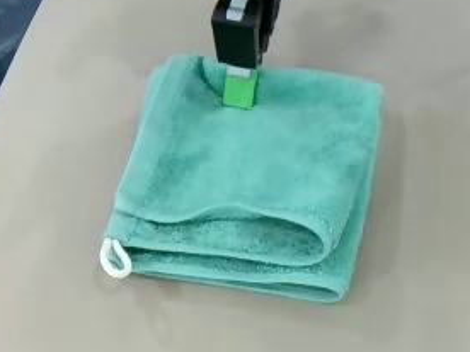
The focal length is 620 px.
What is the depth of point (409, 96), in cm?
47.4
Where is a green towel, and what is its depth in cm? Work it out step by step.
Position in the image: (237, 198)
Opposite edges: (128, 161), (370, 192)
Span in the image = √((370 - 128)² + (192 - 161)²) = 244 px
True span ≈ 17.1 cm
Depth = focal length × true span / span in the image = 620 × 17.1 / 244 = 43.5 cm
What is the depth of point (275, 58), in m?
0.505
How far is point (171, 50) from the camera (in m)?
0.524
